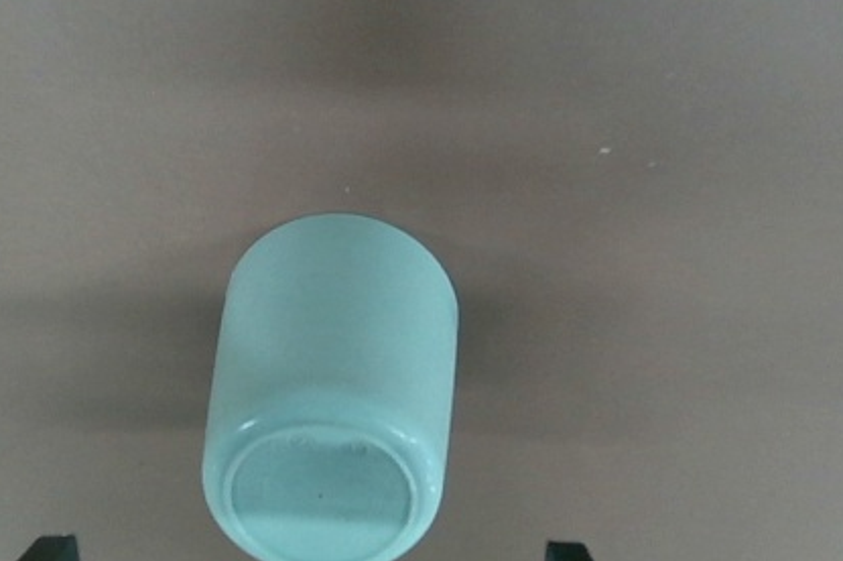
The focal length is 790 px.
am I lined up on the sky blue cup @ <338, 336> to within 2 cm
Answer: no
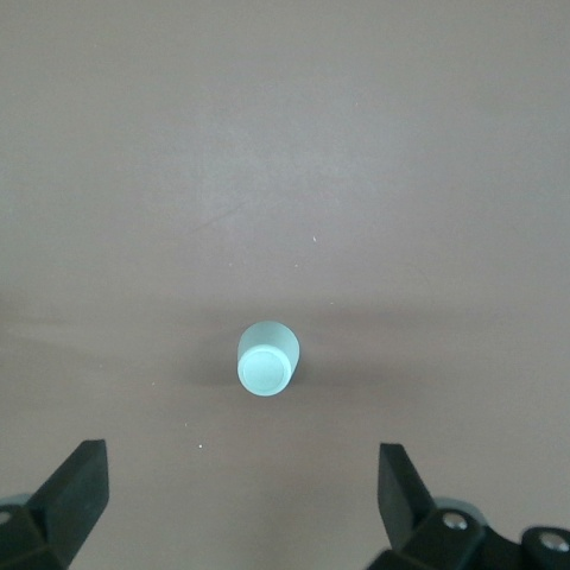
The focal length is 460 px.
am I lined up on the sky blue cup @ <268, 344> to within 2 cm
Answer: no
